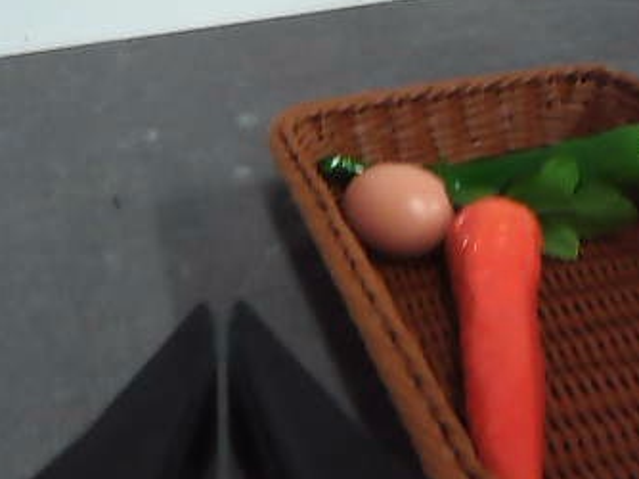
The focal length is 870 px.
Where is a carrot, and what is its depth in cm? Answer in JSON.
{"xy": [496, 232], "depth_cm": 35.2}
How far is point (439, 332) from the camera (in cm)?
36.0
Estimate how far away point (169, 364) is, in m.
0.101
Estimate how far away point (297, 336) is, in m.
0.385
